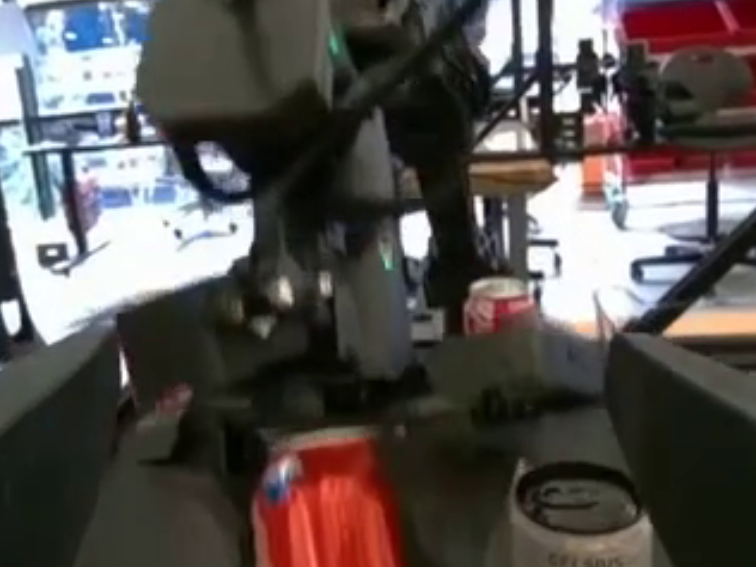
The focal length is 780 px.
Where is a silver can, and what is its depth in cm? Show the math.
Position in the image: (580, 529)
Edge pixels: (513, 559), (651, 559)
Size in the image = 651 - 513 = 138 px
Physical size ≈ 5.5 cm
Depth = focal length · physical size / size in the image = 780 · 5.5 / 138 = 31.1 cm
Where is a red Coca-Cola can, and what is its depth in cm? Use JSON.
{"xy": [505, 290], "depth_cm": 73.4}
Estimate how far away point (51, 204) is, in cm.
491.6
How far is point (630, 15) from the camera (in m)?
3.937
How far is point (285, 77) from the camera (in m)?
0.233
